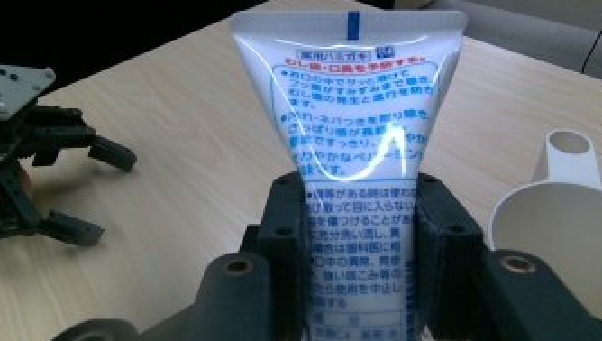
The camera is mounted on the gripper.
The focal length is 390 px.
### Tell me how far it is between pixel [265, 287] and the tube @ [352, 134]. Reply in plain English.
My estimate is 4.3 cm.

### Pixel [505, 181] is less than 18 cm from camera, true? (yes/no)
No.

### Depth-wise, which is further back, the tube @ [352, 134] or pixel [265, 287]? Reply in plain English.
The tube @ [352, 134], by depth.

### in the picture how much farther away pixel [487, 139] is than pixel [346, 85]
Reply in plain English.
by 25.5 cm

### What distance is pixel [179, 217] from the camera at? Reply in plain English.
Around 33.8 cm.

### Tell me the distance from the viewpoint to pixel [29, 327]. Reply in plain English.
28.2 cm, roughly.

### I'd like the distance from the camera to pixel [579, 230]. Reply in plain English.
That's 19.0 cm.

